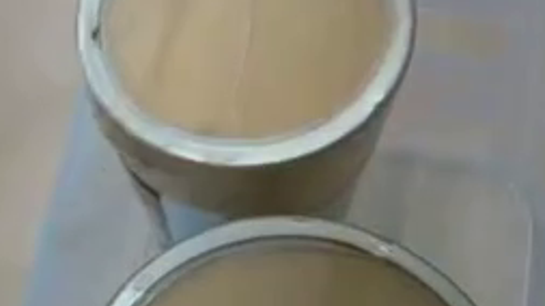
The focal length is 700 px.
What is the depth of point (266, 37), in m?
0.119
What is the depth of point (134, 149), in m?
0.119
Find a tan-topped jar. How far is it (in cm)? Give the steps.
Location: (248, 3)
Opposite edges: (82, 60), (410, 37)
Size in pixels = sqrt((410 - 82)^2 + (60 - 37)^2) = 329 px
Actual size: about 5.5 cm
Depth = focal length * actual size / size in pixels = 700 * 5.5 / 329 = 11.7 cm
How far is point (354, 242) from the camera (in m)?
0.094
